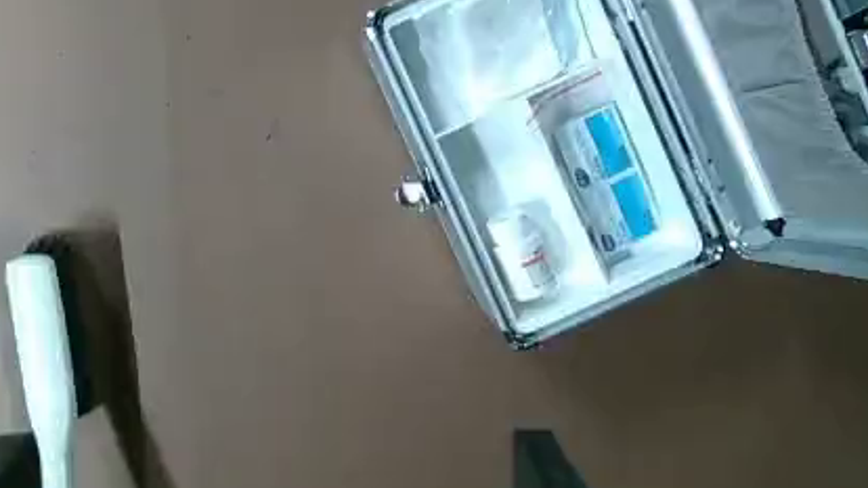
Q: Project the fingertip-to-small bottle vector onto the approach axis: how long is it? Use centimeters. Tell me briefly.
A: 39.5 cm from the fingertips.
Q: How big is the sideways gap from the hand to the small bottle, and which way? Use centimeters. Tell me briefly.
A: 13.7 cm right or so.
